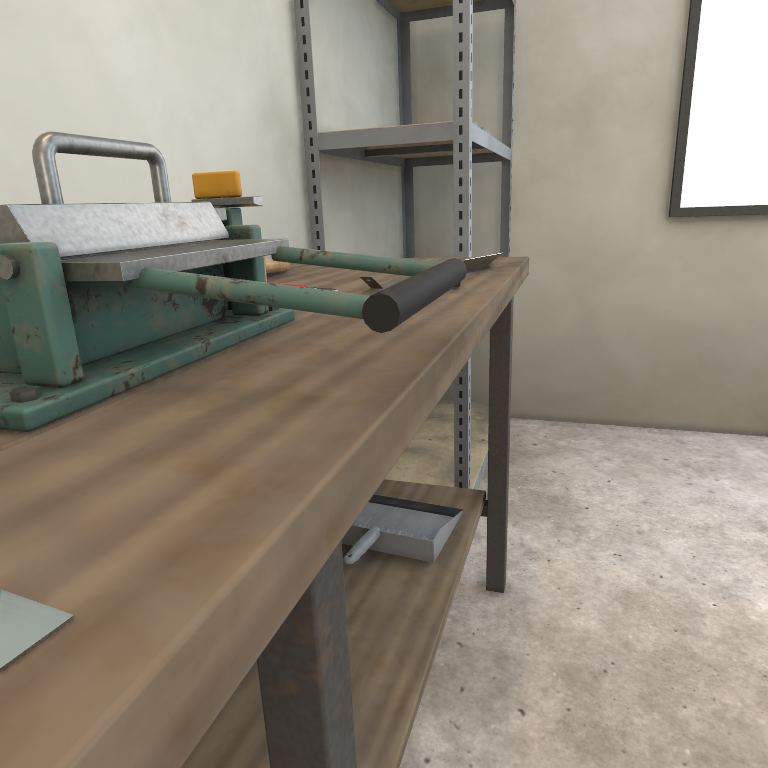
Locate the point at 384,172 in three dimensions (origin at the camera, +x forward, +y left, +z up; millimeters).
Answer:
(2086, -2, 758)

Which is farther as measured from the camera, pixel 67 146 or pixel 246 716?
pixel 246 716

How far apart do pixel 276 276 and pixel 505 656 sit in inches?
35.68

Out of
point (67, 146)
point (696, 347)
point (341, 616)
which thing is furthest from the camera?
point (696, 347)

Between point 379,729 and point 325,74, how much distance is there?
1533 mm

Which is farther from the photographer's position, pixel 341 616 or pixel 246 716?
pixel 246 716

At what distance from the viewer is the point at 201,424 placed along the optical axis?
0.335 m

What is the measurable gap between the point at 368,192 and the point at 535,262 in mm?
786

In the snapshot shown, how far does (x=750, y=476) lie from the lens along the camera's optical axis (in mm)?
1951

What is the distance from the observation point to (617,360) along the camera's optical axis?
235.1cm

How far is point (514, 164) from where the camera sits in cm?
225.8

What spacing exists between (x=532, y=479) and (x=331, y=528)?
182.2 centimetres

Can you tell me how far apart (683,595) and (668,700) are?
348 mm

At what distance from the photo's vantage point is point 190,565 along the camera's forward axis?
20.1 cm

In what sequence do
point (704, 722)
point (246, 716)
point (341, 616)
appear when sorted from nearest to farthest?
point (341, 616), point (246, 716), point (704, 722)

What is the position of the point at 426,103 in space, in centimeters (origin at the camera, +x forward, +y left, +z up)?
(229.3, -16.7, 110.5)

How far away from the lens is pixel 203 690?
178 mm

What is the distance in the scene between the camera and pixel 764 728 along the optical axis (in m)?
1.037

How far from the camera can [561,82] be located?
6.984 feet

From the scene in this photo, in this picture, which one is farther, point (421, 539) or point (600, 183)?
point (600, 183)

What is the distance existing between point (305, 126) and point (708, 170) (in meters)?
1.479

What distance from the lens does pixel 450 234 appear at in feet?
7.912

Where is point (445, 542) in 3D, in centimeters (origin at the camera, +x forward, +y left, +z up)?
(118.4, -12.5, -32.2)
